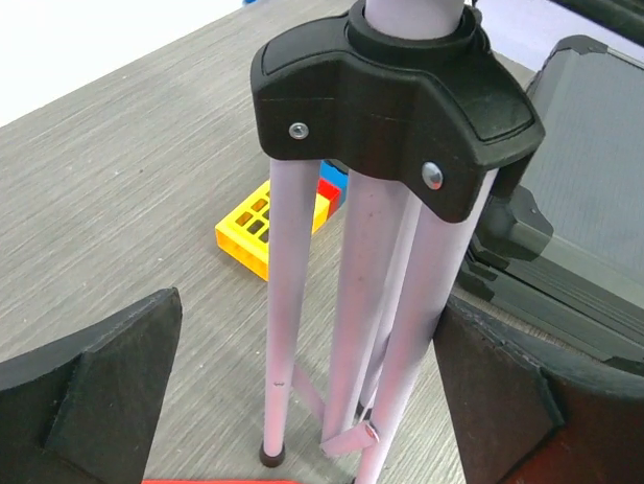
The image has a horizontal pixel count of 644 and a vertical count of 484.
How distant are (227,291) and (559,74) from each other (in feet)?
1.333

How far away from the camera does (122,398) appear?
0.339ft

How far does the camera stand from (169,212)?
45.8 cm

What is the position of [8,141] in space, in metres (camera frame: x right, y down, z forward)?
(-0.345, -0.110, 0.486)

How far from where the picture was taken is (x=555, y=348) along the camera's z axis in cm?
9.8

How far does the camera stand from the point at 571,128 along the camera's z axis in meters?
0.429

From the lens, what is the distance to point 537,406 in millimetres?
81

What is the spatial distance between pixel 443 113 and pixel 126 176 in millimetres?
456

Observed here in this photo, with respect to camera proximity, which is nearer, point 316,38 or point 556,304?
point 316,38

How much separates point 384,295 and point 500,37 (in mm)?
696

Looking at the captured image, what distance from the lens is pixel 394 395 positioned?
16.8 centimetres

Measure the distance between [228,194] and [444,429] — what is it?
1.000 feet

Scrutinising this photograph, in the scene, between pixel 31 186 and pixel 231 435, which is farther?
pixel 31 186

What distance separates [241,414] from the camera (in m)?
0.357

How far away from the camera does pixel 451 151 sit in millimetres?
89

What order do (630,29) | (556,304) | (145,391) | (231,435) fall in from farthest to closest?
1. (556,304)
2. (231,435)
3. (145,391)
4. (630,29)

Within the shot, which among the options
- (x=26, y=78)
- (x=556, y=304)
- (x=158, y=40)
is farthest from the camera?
(x=158, y=40)

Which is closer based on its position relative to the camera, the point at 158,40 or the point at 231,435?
the point at 231,435

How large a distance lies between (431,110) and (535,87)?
46.2 centimetres

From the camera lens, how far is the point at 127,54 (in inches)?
23.64

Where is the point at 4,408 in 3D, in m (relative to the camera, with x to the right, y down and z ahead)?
(-0.046, 0.024, 0.064)

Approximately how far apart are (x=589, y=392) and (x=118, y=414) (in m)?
0.094

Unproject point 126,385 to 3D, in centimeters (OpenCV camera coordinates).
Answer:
(-4.7, 3.4, 10.6)
